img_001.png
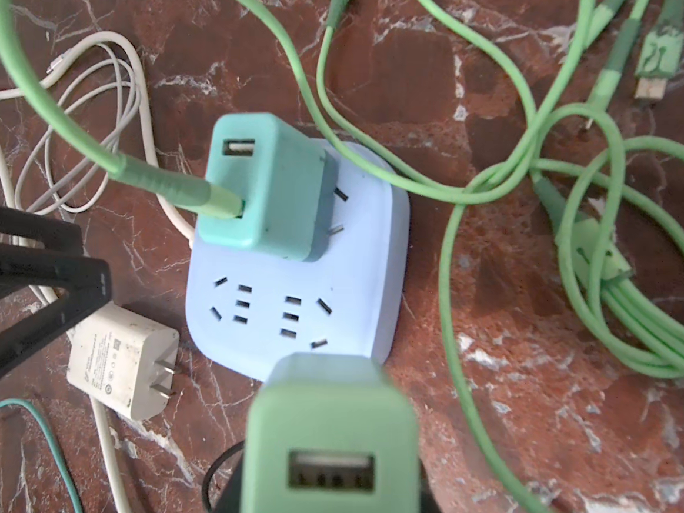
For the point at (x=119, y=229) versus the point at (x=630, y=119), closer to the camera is the point at (x=630, y=119).
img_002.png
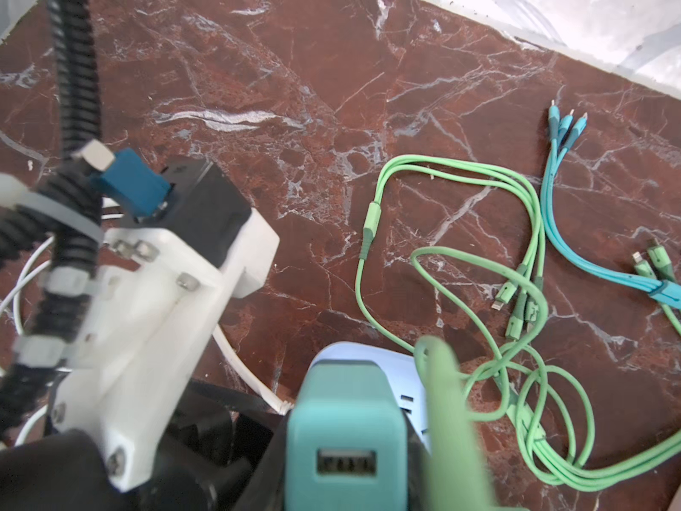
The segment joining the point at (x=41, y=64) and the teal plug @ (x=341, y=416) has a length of 15.0 inches.
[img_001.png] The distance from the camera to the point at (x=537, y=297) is 6.1 inches.
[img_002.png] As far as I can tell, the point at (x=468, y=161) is 9.3 inches from the camera.
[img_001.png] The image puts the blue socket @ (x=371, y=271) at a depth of 5.9 inches.
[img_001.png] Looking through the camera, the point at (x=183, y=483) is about 8.8 inches away.
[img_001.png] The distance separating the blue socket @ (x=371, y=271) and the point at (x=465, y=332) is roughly 1.9 inches.
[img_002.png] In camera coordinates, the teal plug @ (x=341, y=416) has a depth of 2.6 inches.
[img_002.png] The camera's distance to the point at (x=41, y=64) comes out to 10.1 inches.
